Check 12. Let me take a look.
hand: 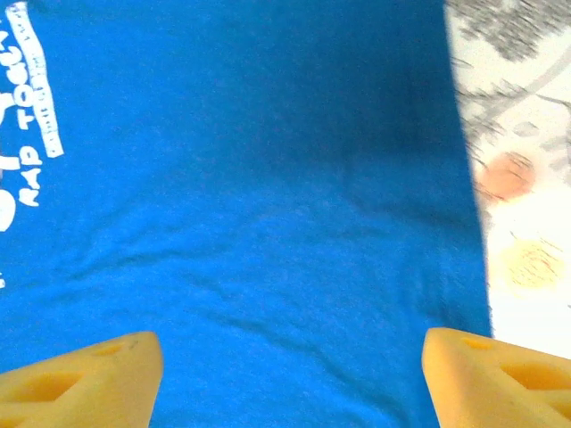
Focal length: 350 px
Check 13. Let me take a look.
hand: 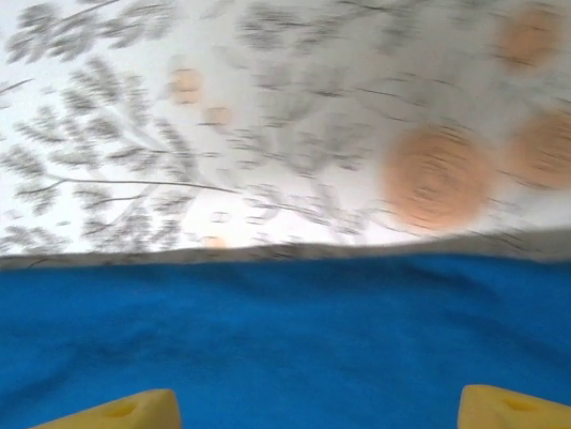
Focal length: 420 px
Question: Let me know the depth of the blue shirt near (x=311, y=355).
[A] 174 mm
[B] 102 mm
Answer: A

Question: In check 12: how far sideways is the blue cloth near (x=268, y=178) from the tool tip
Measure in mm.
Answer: Left by 10 mm.

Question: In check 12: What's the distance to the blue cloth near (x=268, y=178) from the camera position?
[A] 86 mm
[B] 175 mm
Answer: B

